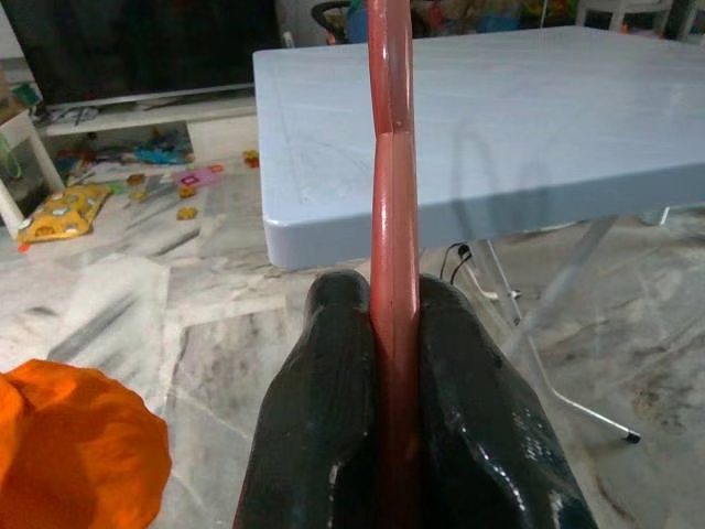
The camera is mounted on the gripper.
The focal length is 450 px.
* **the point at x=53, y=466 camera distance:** 28.7 cm
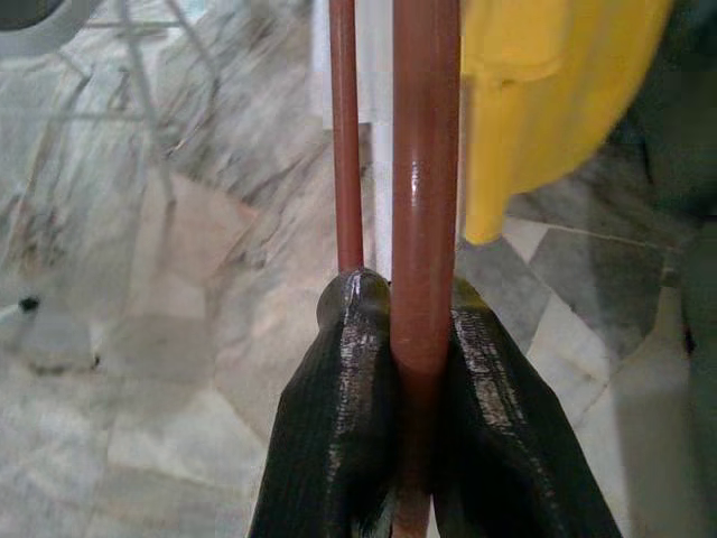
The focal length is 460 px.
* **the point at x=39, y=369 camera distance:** 88.0 cm
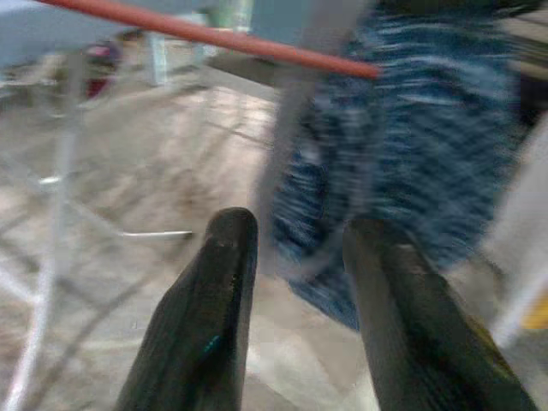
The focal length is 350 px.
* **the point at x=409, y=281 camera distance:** 6.6 cm
